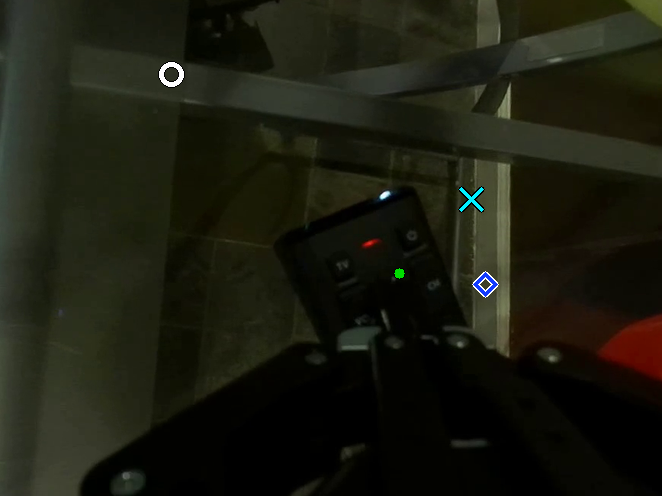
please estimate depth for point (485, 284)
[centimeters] 103
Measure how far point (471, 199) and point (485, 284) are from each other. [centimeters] 16
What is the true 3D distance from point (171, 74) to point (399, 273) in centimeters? 11
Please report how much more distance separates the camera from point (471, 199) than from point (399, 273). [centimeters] 87
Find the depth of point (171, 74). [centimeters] 21
